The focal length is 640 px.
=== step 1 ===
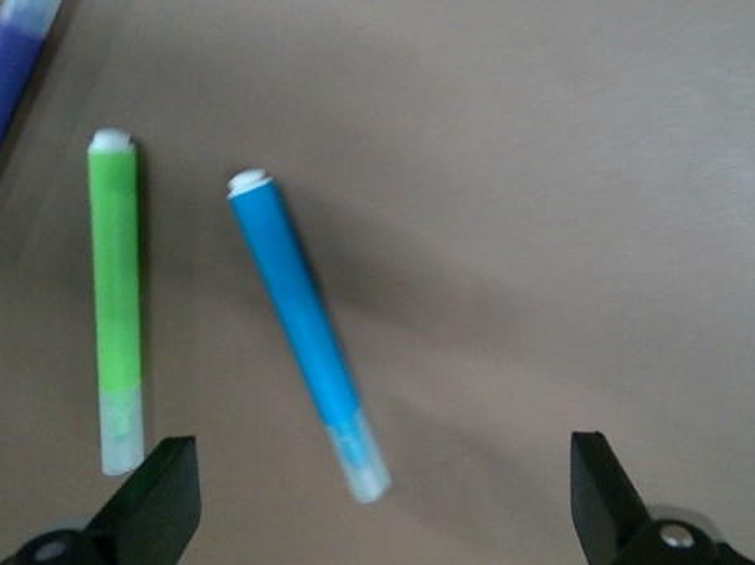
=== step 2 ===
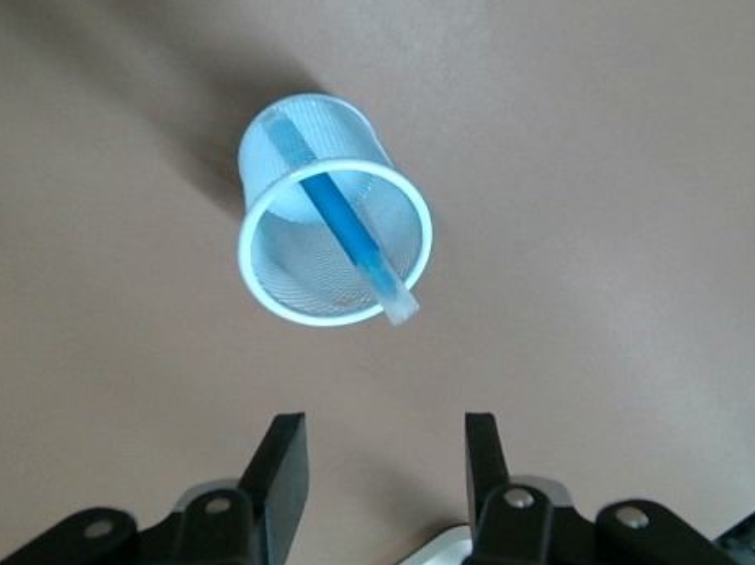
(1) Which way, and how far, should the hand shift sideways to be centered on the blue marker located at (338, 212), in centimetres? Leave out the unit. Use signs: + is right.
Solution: -3.0
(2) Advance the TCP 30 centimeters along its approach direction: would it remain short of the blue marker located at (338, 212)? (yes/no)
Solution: no
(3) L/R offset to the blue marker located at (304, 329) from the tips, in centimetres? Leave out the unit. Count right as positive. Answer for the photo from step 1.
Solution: -3.3
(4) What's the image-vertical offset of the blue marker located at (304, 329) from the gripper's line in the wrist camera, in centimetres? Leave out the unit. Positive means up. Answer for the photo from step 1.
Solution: 1.1
